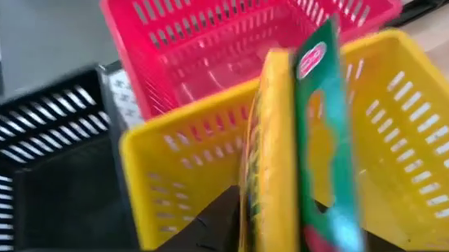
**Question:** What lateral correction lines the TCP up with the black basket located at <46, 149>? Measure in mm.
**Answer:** left: 158 mm

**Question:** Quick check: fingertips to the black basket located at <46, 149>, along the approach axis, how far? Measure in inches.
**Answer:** 3.6 in

